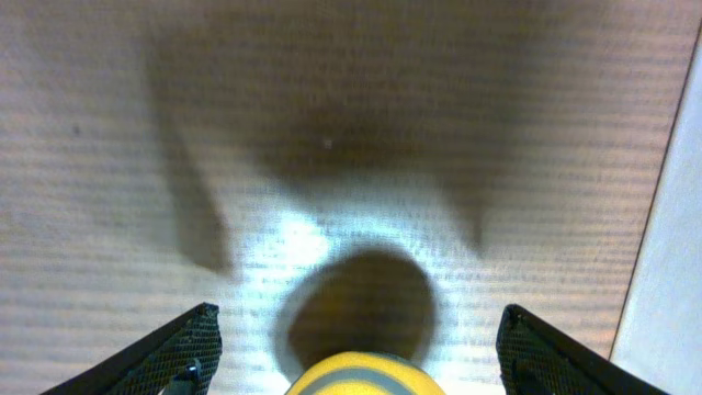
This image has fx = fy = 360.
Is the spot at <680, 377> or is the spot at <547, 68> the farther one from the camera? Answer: It would be the spot at <680, 377>.
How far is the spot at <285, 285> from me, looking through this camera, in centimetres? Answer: Roughly 11.2cm.
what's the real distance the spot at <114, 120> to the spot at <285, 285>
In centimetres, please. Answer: Close to 6.6cm.
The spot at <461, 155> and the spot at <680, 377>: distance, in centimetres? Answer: About 12.7cm.
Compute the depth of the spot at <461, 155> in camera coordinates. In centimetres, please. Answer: The spot at <461, 155> sits about 10.1cm away.
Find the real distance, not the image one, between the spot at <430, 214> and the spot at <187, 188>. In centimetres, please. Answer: Roughly 7.1cm.
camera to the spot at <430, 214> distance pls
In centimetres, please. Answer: About 10.7cm.
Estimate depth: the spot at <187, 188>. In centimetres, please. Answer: 9.9cm.
